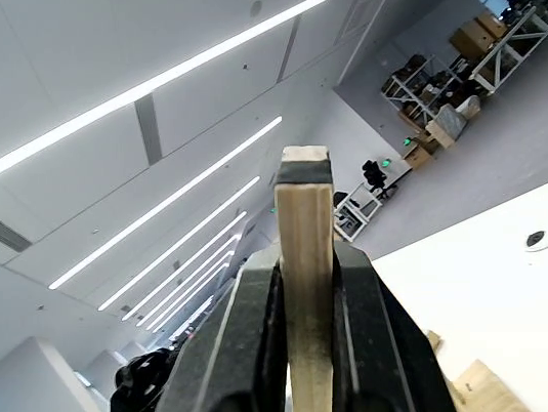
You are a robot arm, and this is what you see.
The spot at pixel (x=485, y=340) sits 31.2cm from the camera.
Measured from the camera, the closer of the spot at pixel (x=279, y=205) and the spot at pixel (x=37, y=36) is the spot at pixel (x=279, y=205).
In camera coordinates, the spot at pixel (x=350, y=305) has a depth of 6.3cm.
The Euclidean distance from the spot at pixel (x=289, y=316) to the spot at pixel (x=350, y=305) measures 2.1cm.
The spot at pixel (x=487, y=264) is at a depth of 41.7cm.
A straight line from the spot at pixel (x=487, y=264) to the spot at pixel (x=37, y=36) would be 231.6cm long.
